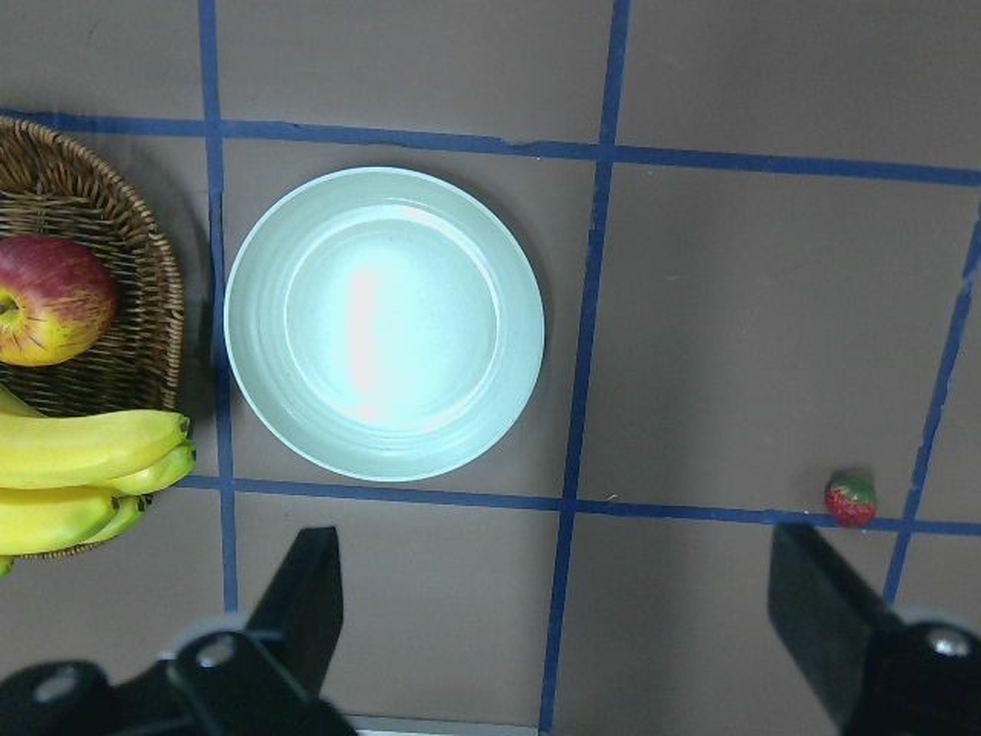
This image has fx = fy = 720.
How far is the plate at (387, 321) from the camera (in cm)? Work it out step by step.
True span ≈ 19.6 cm
Edges: (224, 324), (543, 324)
Span in pixels = 543 - 224 = 319 px
Distance = focal length · true span / span in pixels = 720 · 19.6 / 319 = 44.2 cm
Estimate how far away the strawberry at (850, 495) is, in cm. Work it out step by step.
True span ≈ 3.2 cm
Edges: (850, 477), (850, 526)
Span in pixels = 526 - 477 = 49 px
Distance = focal length · true span / span in pixels = 720 · 3.2 / 49 = 47.0 cm
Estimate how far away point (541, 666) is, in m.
0.54
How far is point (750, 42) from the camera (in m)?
0.42
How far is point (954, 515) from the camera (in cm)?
50.0
